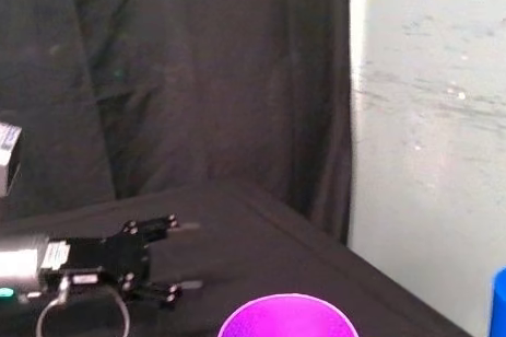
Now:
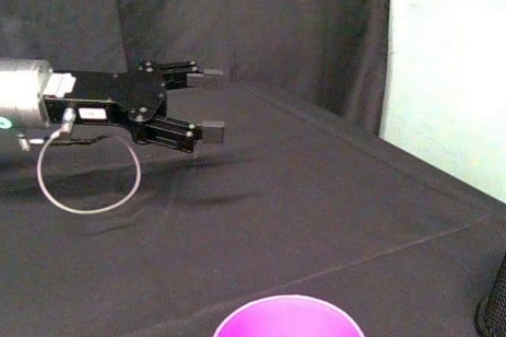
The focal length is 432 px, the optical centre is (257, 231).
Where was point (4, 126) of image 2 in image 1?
[6, 295]
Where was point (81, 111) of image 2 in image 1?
[75, 277]
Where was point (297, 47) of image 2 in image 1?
[269, 145]
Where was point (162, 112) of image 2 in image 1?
[146, 274]
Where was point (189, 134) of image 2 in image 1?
[171, 298]
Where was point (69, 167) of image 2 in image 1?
hidden
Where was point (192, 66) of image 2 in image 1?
[172, 221]
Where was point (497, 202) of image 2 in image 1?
[446, 322]
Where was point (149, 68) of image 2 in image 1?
[133, 228]
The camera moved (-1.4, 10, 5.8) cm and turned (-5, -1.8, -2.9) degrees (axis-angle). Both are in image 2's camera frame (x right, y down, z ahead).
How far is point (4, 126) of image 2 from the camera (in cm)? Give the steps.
Same point in image 1: (6, 295)
Lens distortion: small
Without the rotation = (6, 295) rotated by (5, 1.8, 2.9) degrees = (24, 244)
Disparity in y = 244 − 126 = 118 px
Pixels from centre = 244 − 231 = 13 px
Depth = (focal length × move down − pixels from centre × move ahead) / disparity = (432 × 10 − 13 × 5.8) / 118 = (4320 − 75.4) / 118 = 4244.6 / 118 = 36.0 cm
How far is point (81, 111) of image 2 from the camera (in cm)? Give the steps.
Same point in image 1: (75, 277)
Lens distortion: small
Without the rotation = (75, 277) rotated by (5, 1.8, 2.9) degrees = (90, 230)
Disparity in y = 230 − 111 = 119 px
Pixels from centre = 230 − 231 = -1 px
Depth = (focal length × move down − pixels from centre × move ahead) / disparity = (432 × 10 − (-1) × 5.8) / 119 = (4320 − (-5.8)) / 119 = 4325.8 / 119 = 36.4 cm
